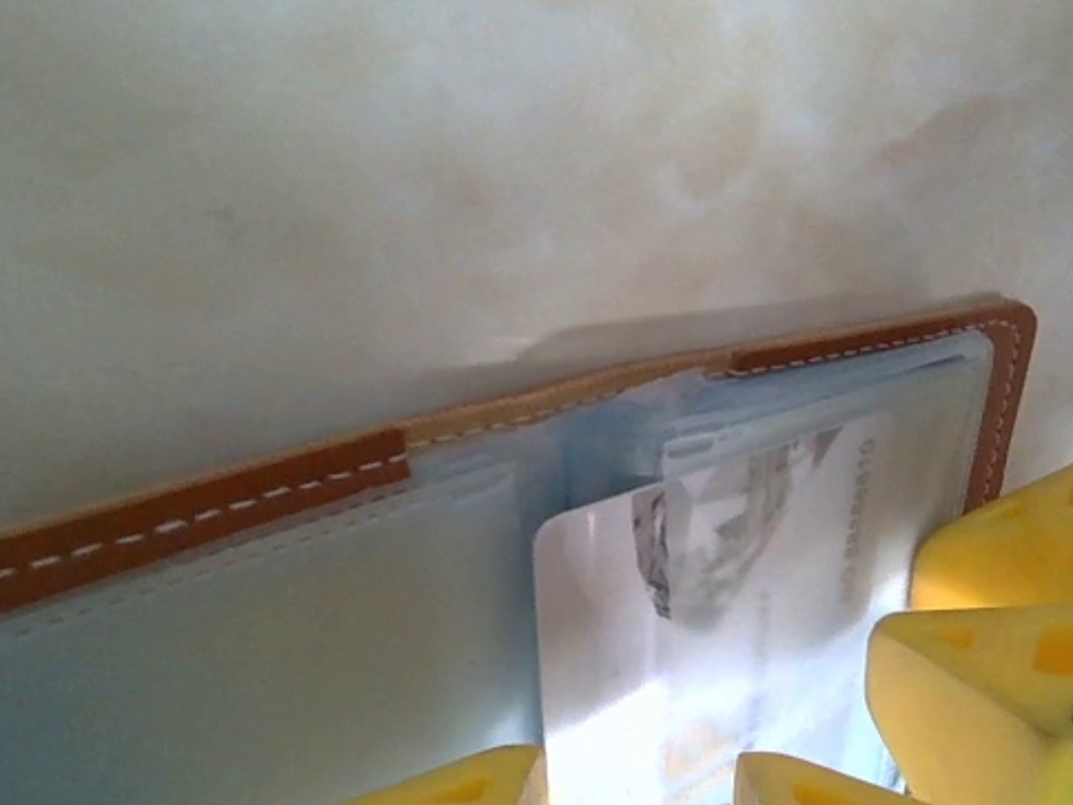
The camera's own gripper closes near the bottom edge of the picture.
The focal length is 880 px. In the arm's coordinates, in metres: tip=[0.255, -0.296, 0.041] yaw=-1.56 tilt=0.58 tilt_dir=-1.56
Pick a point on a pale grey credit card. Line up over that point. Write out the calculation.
Pale grey credit card: pixel (672, 644)
Spot straight below the gripper: (587, 727)
Error right in the picture ≈ 0.011 m
Error up in the picture ≈ 0.008 m
Picture right, in the arm's axes = (cos(yaw), sin(yaw)) = (cos(-1.56), sin(-1.56)) = (0.011, -1.000)
Picture up, in the arm's axes = (-sin(yaw), cos(yaw)) = (1.000, 0.011)
Move = error right × picture right + error up × picture up = 0.011 × (0.011, -1.000) + 0.008 × (1.000, 0.011) = (0.008, -0.011) m
Goal = tip + move = (0.255, -0.296) + (0.008, -0.011) = (0.263, -0.307) m
Distance to move = √(0.008² + (-0.011)²) = 0.014 m
Lined up before the move (within 0.02 m)? 0.014 < 0.02, so yes
